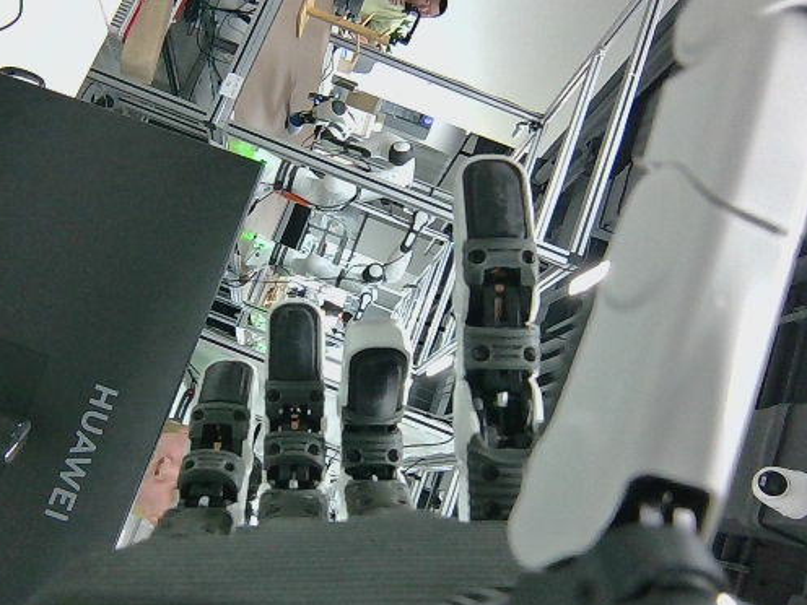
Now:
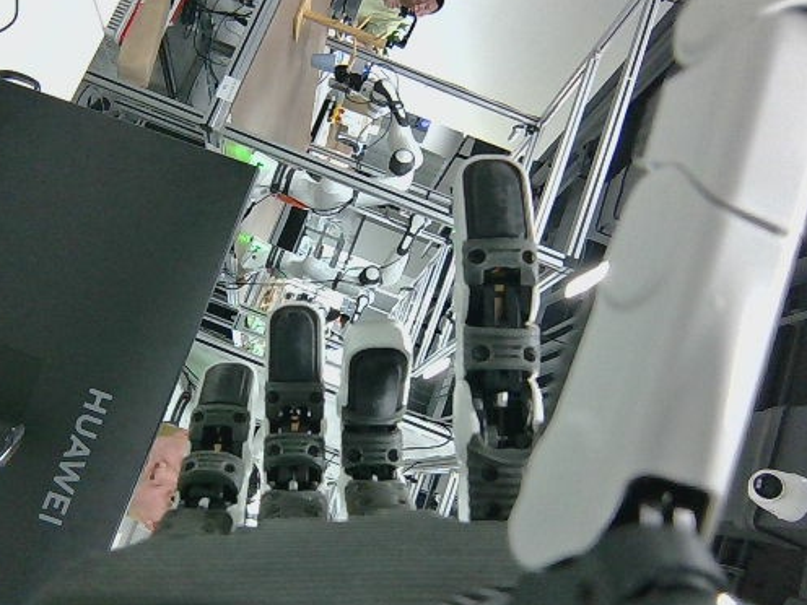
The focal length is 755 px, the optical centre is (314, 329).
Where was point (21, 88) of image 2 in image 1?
[26, 85]
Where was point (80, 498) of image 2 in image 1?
[86, 494]
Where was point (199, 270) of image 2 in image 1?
[203, 268]
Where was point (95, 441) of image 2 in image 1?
[100, 437]
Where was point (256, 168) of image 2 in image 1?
[260, 164]
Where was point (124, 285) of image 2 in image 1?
[130, 281]
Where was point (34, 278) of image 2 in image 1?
[40, 275]
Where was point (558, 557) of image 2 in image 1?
on the gripper
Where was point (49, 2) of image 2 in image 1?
out of view
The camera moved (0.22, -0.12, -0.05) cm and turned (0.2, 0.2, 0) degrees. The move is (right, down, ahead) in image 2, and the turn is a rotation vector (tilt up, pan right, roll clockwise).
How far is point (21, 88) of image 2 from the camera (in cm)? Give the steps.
In image 1: (26, 85)
Lens distortion: small
Without the rotation = (26, 85) rotated by (-0.2, -0.2, 0) degrees = (23, 88)
Shift in x = 23 - 21 = 2 px, too small to triangulate
Depth by eye ≈ 63.4 cm
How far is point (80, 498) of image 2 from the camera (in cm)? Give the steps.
In image 1: (86, 494)
Lens distortion: small
Without the rotation = (86, 494) rotated by (-0.2, -0.2, 0) degrees = (83, 497)
Shift in x = 83 - 80 = 3 px, too small to triangulate
Depth by eye ≈ 57.3 cm
